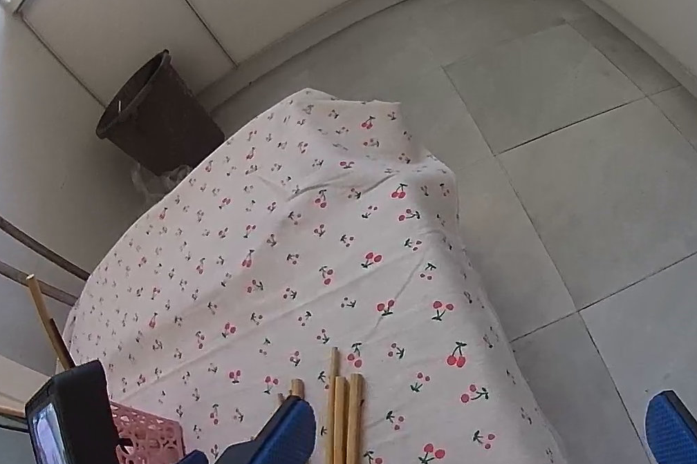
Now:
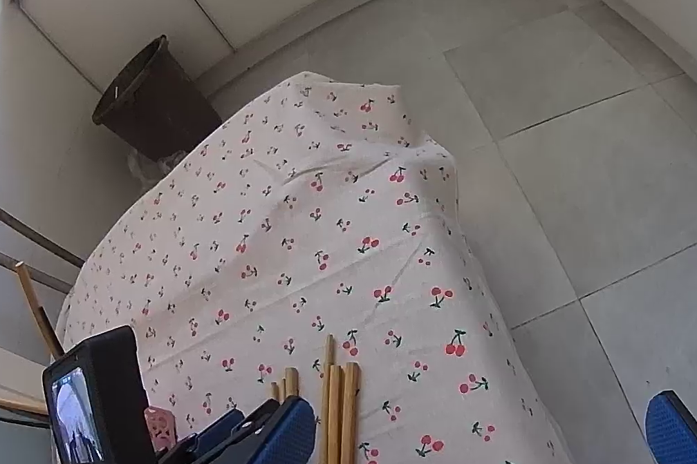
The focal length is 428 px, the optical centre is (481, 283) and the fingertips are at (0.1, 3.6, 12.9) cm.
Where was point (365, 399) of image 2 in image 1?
[370, 409]
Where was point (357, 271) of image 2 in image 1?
[360, 285]
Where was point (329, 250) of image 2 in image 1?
[333, 266]
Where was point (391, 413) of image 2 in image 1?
[395, 423]
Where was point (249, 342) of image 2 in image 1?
[255, 355]
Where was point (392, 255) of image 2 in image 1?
[394, 270]
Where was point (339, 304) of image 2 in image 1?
[343, 318]
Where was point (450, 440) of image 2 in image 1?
[452, 448]
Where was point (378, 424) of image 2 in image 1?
[382, 434]
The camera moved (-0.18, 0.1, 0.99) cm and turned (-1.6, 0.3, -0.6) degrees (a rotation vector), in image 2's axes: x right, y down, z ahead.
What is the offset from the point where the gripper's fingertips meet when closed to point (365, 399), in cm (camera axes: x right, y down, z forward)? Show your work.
Same point in image 1: (370, 409)
Lens distortion: small
Without the rotation = (370, 409) rotated by (1.6, -0.3, 0.6) degrees = (367, 395)
Shift in y = 395 - 399 = -4 px, too small to triangulate
Depth ~ 26.5 cm
Right of the camera ~ -7.6 cm
Down from the camera ~ 7.6 cm
Offset = (right, down, depth) - fingertips = (-7.6, 7.6, 26.5) - (0.1, 3.6, 12.9) = (-7.7, 4.0, 13.6) cm
Between the fingers? no
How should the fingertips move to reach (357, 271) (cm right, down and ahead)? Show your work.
Same point in image 1: (360, 285)
Lens distortion: small
Without the rotation = (360, 285) rotated by (1.6, -0.3, 0.6) degrees = (358, 272)
Shift in x = 358 - 357 = 1 px, too small to triangulate
Depth ~ 30.5 cm
Right of the camera ~ -9.1 cm
Down from the camera ~ -0.9 cm
Offset = (right, down, depth) - fingertips = (-9.1, -0.9, 30.5) - (0.1, 3.6, 12.9) = (-9.2, -4.5, 17.6) cm
Between the fingers? no
